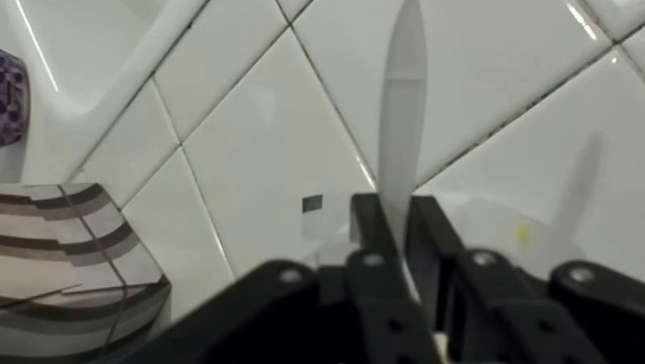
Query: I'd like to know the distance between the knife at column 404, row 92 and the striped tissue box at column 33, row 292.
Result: About 25.1 centimeters
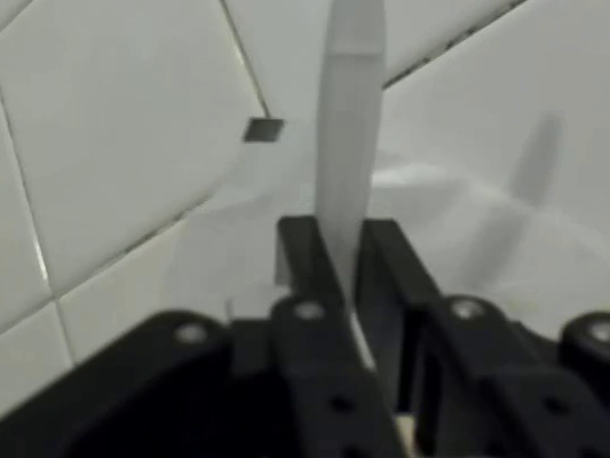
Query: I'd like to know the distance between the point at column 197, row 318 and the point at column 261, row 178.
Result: About 13.2 centimeters
